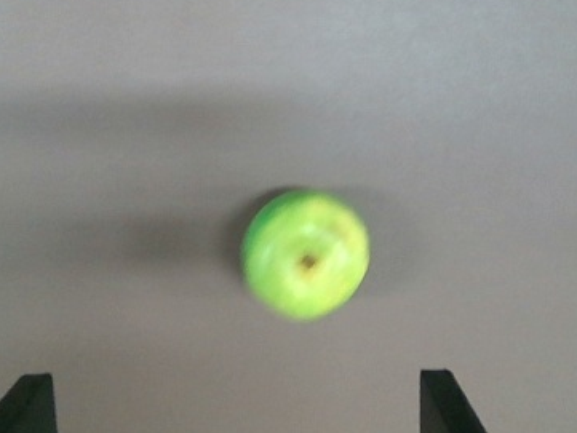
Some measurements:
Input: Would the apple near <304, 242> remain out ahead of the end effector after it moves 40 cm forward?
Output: no
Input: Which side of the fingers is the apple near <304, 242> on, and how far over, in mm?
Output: right by 29
